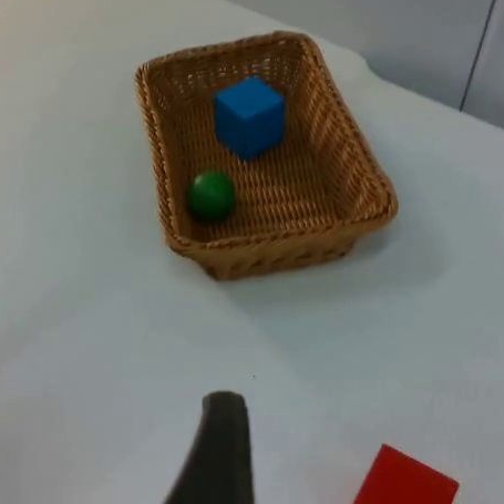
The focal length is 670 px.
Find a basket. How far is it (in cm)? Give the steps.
Position in the image: (273, 255)
Edge pixels: (155, 175), (362, 136)
Apparent span = √((362 - 155)² + (175 - 136)²) = 211 px
True span ≈ 18.8 cm
Distance = focal length · true span / apparent span = 670 · 18.8 / 211 = 59.7 cm
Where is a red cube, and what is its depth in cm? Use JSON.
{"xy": [407, 479], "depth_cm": 40.9}
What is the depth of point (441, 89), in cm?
77.3
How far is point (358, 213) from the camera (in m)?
0.589
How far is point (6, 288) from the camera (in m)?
0.590
